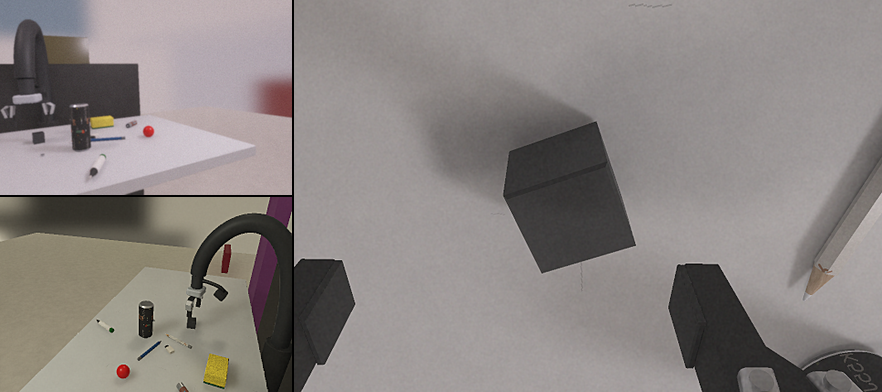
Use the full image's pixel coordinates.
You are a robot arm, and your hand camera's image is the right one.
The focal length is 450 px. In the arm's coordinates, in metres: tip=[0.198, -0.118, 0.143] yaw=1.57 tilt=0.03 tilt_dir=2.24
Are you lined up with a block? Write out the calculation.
Block: pixel (566, 199)
Spot straight below the gripper: (520, 178)
Offset right in the image ≈ 0.017 m
Offset up in the image ≈ 0.012 m, ignoring height (the point only appears below the landing spot because of the viewpoint)
Image right, in the arm's axes = (cos(yaw), sin(yaw)) = (cos(1.57), sin(1.57)) = (0.001, 1.000)
Image up, in the arm's axes = (-sin(yaw), cos(yaw)) = (-1.000, 0.001)
Move = offset right × image right + offset up × image up = 0.017 × (0.001, 1.000) + 0.012 × (-1.000, 0.001) = (-0.012, 0.017) m
Goal = tip + move = (0.198, -0.118) + (-0.012, 0.017) = (0.186, -0.101) m
Distance to move = √((-0.012)² + 0.017²) = 0.021 m
Lined up (within 0.02 m)? 0.021 ≥ 0.02, so no
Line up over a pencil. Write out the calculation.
Pencil: pixel (860, 214)
Spot straight below the gripper: (520, 178)
Offset right in the image ≈ 0.136 m
Offset up in the image ≈ -0.012 m
Image right, in the arm's axes = (cos(yaw), sin(yaw)) = (cos(1.57), sin(1.57)) = (0.001, 1.000)
Image up, in the arm's axes = (-sin(yaw), cos(yaw)) = (-1.000, 0.001)
Move = offset right × image right + offset up × image up = 0.136 × (0.001, 1.000) + (-0.012) × (-1.000, 0.001) = (0.012, 0.136) m
Goal = tip + move = (0.198, -0.118) + (0.012, 0.136) = (0.210, 0.018) m
Distance to move = √(0.012² + 0.136²) = 0.137 m
Lined up before moving (within 0.02 m)? 0.137 ≥ 0.02, so no
